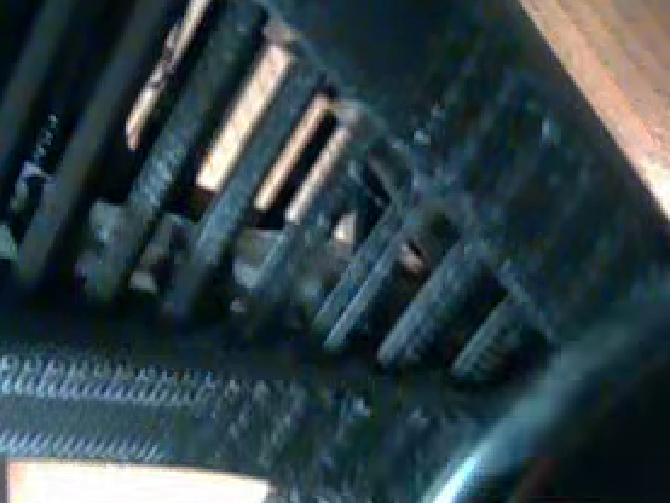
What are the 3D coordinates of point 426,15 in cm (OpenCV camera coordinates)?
(0.5, -1.2, 4.0)

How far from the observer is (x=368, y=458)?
59mm

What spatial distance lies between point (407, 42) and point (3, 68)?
2.3 cm

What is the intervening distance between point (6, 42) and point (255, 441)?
0.102ft

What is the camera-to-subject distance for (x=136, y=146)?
48 mm

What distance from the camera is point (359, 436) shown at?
0.059 metres

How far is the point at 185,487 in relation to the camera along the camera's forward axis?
0.678 ft

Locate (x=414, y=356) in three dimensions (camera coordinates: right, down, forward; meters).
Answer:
(0.006, 0.008, 0.057)

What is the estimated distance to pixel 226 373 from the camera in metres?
0.054

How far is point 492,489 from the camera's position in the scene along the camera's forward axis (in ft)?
0.181

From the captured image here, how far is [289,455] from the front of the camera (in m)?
0.058

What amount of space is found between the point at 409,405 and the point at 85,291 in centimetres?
2.4

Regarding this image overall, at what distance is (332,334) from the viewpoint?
5.6cm

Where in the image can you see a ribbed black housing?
(201,197)
